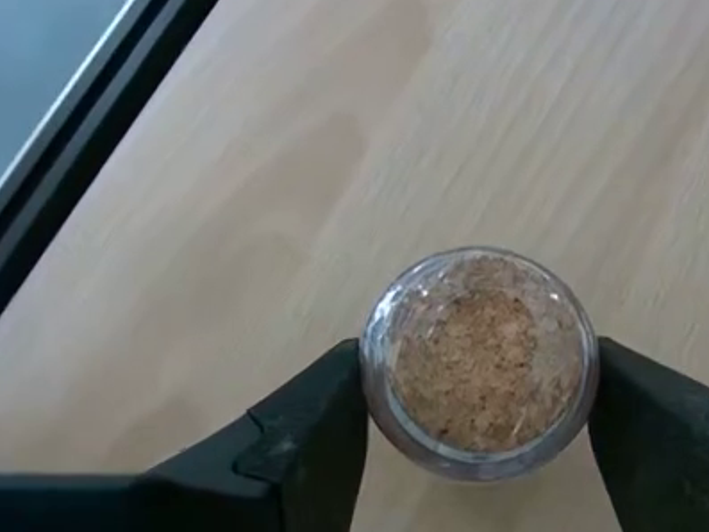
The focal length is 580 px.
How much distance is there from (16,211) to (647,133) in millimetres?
213

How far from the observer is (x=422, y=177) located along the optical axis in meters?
0.17

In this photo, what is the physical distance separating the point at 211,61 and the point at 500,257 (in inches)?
5.33

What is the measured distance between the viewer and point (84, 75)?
0.753 ft

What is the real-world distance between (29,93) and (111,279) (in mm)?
1300

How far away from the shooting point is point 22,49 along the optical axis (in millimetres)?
1305

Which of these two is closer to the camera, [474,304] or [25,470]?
[474,304]

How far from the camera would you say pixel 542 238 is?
0.16 m

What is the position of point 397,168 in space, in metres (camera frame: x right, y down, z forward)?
(0.013, -0.029, 0.172)

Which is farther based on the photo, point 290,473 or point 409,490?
point 409,490

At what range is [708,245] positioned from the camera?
0.15m

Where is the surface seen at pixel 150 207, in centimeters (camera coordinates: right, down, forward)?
(-6.1, -1.7, 18.1)

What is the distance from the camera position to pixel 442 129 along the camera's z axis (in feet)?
0.57

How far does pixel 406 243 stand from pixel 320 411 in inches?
3.81

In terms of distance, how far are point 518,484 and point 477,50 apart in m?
0.13

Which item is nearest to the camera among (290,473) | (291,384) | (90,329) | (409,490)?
(290,473)

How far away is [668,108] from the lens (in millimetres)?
163

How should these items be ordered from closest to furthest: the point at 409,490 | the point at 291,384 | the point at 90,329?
the point at 291,384 → the point at 409,490 → the point at 90,329

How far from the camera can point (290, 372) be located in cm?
16.2

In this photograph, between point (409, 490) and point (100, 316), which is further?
point (100, 316)

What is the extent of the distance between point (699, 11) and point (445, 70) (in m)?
0.08

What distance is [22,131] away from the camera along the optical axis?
125.2cm

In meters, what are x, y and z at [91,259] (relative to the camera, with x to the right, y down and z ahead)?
(-0.077, -0.002, 0.180)
